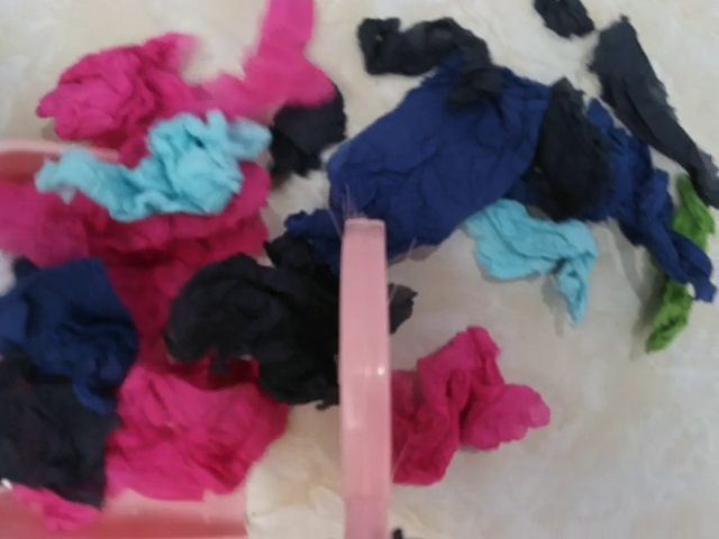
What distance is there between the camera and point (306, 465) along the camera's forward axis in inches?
8.72

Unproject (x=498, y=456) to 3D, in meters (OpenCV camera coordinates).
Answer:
(0.065, 0.084, 0.246)

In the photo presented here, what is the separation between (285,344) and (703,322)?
0.244m

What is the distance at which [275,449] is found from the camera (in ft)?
0.718

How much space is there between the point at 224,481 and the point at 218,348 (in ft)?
0.171

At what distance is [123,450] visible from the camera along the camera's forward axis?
0.623ft

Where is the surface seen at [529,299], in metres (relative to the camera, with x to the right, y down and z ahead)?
(0.082, 0.014, 0.260)

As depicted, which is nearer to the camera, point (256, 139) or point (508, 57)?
point (256, 139)

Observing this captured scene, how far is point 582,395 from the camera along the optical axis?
263 millimetres

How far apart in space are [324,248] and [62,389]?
10.1cm

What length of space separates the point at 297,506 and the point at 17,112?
0.632 feet

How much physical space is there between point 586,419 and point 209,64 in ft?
0.779

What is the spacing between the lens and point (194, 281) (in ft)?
0.572

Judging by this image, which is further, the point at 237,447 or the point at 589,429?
the point at 589,429

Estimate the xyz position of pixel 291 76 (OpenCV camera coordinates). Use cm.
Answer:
(-2.5, -7.6, 21.9)

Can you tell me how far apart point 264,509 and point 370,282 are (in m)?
0.135

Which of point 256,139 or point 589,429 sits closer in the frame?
point 256,139

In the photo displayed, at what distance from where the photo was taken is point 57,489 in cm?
17.3

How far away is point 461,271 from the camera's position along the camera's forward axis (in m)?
0.251

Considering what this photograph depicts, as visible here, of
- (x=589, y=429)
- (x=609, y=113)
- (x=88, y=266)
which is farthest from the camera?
(x=609, y=113)

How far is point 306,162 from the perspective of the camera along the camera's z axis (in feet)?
0.767

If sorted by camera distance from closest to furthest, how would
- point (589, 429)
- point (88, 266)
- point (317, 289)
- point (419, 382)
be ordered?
point (88, 266), point (317, 289), point (419, 382), point (589, 429)

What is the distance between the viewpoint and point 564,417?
0.848 ft
